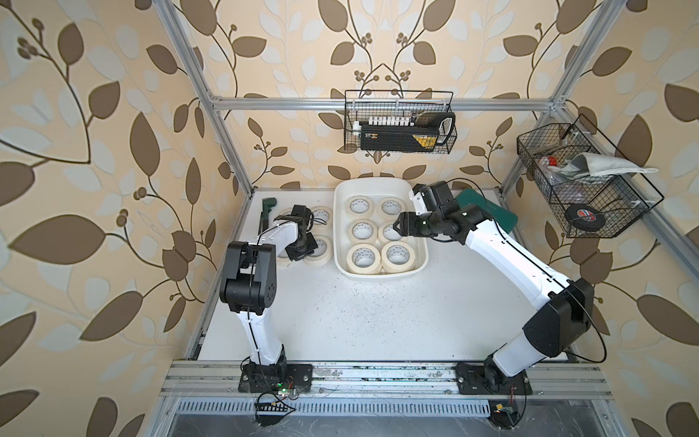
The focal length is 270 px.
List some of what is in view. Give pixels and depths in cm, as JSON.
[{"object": "black yellow box", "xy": [423, 134], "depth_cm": 84.5}]
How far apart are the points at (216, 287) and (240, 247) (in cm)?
57.0
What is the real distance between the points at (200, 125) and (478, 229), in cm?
94.1
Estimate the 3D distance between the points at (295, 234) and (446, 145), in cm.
59.7
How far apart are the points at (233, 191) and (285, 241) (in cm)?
63.7
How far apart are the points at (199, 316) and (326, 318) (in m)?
0.44
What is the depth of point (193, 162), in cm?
88.2
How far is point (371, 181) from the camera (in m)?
1.17
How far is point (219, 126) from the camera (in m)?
0.99
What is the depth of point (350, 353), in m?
0.81
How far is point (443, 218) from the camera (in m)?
0.61
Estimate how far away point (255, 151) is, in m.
1.11
